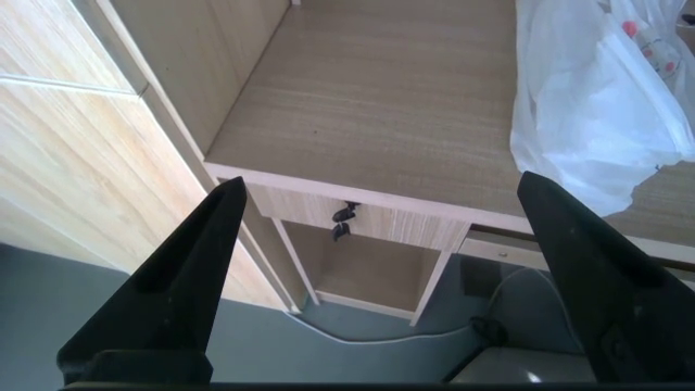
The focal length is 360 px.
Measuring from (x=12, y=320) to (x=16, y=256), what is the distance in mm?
242

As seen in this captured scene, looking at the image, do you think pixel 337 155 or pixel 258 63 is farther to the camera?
pixel 258 63

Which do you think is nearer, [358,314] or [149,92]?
[149,92]

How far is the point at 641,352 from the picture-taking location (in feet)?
0.248

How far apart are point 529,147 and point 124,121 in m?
0.414

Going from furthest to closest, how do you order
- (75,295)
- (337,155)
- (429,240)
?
(75,295) → (429,240) → (337,155)

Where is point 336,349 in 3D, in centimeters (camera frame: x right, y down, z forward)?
(-3.4, 40.9, 98.4)

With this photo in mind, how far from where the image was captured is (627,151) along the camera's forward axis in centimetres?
28.1

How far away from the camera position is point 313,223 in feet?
1.708

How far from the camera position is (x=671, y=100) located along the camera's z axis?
263mm

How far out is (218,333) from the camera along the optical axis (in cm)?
103.1

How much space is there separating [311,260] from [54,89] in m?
0.594

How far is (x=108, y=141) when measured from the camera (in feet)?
1.282

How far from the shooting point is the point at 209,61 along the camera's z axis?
1.286 feet

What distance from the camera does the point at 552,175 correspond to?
0.338 metres

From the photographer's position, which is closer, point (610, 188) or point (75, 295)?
point (610, 188)

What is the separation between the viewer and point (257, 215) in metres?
0.592

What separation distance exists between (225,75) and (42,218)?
56.0cm

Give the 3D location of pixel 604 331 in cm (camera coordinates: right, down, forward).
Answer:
(6.4, 3.2, 8.7)

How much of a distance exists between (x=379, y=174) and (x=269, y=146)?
0.449ft

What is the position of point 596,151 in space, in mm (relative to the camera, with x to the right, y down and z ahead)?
(206, -43, 290)

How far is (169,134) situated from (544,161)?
0.372m

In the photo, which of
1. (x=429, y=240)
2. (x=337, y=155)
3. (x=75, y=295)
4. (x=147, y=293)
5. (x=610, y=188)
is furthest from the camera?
(x=75, y=295)
